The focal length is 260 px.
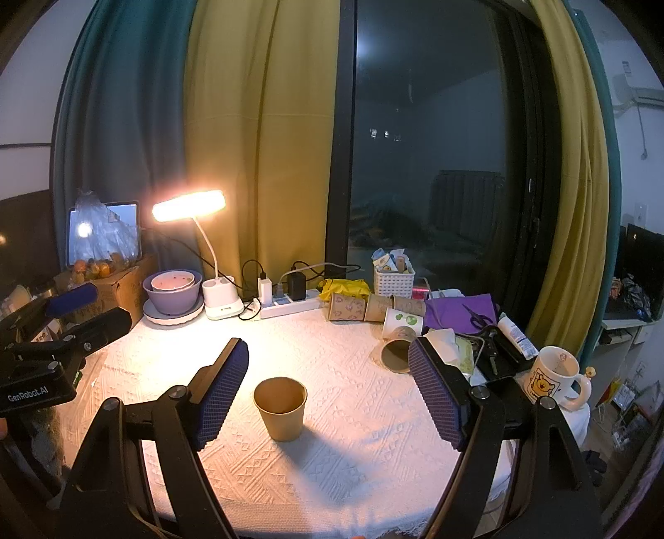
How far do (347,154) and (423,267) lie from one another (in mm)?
590

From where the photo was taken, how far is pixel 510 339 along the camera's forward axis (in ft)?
1.404

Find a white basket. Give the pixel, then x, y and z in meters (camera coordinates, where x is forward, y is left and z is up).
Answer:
(394, 280), at (0.631, -0.165, -0.014)

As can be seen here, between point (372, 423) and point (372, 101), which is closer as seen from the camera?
point (372, 423)

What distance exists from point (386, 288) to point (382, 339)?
0.471 ft

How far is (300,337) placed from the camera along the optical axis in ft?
1.802

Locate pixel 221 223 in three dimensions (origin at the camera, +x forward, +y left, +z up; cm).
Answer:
(61.2, 27.8, 13.2)

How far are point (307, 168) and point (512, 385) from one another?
698mm

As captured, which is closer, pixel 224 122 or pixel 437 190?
pixel 224 122

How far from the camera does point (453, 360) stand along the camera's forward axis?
0.362 meters

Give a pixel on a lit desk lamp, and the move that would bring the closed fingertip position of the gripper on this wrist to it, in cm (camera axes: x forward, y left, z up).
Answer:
(189, 207), offset (31.6, 28.2, 17.2)

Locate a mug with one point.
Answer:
(554, 375)

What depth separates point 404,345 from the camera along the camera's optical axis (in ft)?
1.578

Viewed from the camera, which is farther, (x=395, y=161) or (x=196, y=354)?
(x=395, y=161)

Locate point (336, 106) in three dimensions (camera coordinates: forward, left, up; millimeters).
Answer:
(624, -20, 485)

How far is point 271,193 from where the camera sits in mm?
637

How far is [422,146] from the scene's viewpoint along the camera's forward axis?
87.5 centimetres

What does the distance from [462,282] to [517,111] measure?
2.977 feet

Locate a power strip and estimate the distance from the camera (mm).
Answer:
(290,307), 644 mm

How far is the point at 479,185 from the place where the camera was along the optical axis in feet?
3.134

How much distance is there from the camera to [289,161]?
2.061 feet
